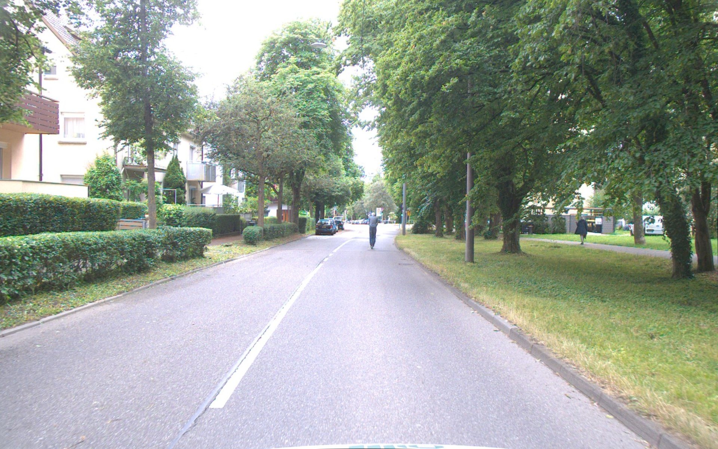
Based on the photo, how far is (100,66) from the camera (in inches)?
593

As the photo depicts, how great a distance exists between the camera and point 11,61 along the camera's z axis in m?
7.65

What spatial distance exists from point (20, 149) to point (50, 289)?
494 inches

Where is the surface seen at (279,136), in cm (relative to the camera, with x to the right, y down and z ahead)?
(-480, -455, 3397)

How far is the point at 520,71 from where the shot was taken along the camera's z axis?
11354mm

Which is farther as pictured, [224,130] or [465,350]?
[224,130]

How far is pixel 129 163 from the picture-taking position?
30.8 meters

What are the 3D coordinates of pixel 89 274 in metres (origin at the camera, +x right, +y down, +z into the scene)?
(-5.48, 1.03, 12.01)

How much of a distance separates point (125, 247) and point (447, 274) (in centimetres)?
757

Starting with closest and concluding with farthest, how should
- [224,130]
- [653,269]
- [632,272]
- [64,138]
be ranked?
[632,272] → [653,269] → [64,138] → [224,130]

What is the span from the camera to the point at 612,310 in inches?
367

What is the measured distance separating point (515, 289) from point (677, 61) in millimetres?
5081

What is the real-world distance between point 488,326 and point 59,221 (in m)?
13.4

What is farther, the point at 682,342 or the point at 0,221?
the point at 0,221

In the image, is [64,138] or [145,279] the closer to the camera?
[145,279]

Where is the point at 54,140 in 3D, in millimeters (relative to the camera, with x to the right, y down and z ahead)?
(-14746, -3639, 28707)

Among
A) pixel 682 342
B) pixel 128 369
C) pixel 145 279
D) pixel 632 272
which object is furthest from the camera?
pixel 632 272

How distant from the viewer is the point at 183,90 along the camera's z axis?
15724mm

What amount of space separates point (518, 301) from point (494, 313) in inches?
26.5

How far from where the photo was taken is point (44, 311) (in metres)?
8.97

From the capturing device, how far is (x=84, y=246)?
11152 mm

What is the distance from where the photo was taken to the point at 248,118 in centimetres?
3460

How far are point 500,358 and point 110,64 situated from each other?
41.0ft
